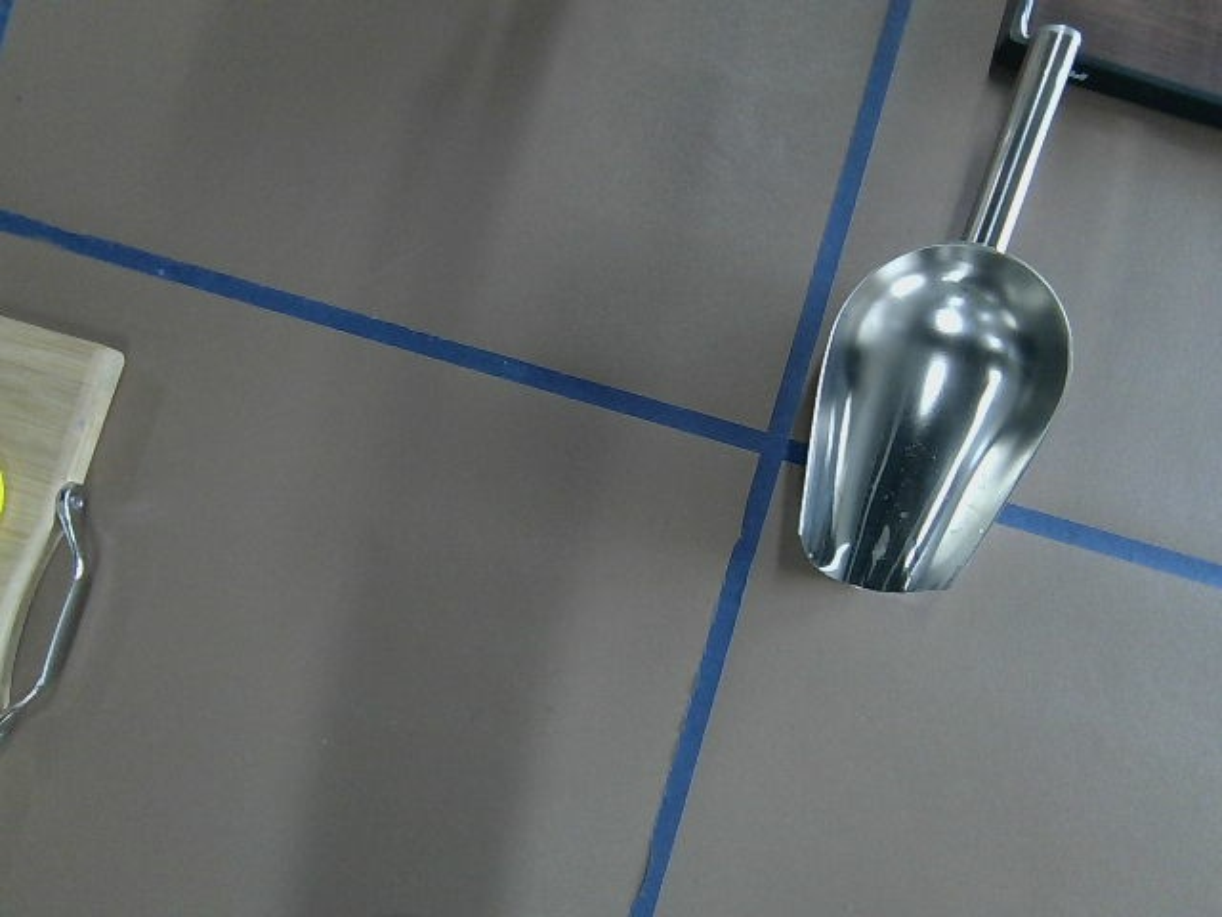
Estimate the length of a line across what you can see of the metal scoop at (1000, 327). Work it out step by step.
Physical span ≈ 8.4 cm
Endpoints: (881, 268), (1071, 362)
Apparent span = √((1071 − 881)² + (362 − 268)²) = 212 px
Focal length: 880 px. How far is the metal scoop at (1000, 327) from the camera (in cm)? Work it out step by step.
Distance = focal length × physical span / apparent span = 880 × 8.4 / 212 = 34.9 cm
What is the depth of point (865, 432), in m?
0.363
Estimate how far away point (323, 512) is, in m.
0.390
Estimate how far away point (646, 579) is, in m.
0.388
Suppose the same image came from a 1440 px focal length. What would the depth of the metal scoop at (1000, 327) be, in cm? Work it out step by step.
Distance = focal length × physical span / apparent span = 1440 × 8.4 / 212 = 57.1 cm
